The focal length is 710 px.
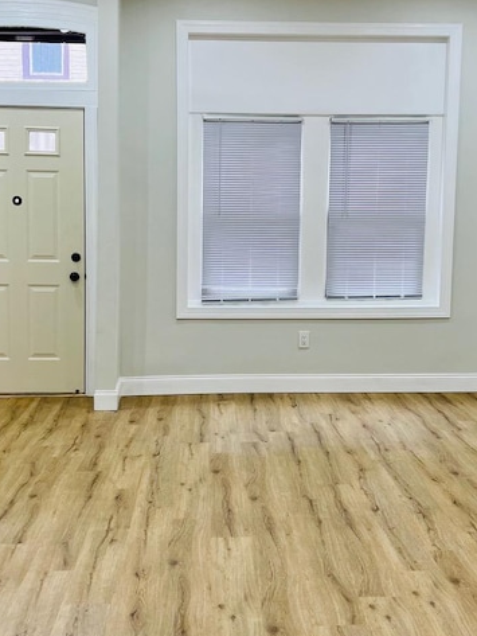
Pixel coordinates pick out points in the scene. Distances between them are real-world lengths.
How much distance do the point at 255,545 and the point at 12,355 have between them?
2.73 metres

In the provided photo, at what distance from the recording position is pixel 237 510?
3246 mm

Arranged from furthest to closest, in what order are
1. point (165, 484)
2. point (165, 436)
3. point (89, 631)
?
point (165, 436), point (165, 484), point (89, 631)

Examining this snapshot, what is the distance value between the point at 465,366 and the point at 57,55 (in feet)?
11.9

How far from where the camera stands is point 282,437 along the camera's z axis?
13.8 feet

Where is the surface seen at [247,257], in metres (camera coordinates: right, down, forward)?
(0.07, -0.44, 5.06)

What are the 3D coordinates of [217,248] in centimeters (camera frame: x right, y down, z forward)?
(-15, -50, 503)

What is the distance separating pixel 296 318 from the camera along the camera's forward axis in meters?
5.08

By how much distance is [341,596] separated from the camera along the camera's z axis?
254 cm

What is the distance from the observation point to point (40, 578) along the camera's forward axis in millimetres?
2653

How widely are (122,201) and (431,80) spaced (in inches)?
91.5

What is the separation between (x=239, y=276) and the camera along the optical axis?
16.7ft

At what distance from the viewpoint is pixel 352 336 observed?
5133 millimetres

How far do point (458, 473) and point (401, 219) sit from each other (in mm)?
2044

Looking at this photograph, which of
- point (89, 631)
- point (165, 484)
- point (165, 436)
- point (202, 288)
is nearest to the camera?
point (89, 631)

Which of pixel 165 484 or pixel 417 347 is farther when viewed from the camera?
pixel 417 347

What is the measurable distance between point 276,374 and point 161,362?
32.4 inches

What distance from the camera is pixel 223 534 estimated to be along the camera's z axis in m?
3.01

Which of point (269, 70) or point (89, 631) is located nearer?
point (89, 631)

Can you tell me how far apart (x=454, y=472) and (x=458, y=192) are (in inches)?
85.3

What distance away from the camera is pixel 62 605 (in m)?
2.47

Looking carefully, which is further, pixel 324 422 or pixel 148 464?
pixel 324 422

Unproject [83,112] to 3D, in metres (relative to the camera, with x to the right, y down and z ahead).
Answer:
(-1.05, -1.40, 4.79)
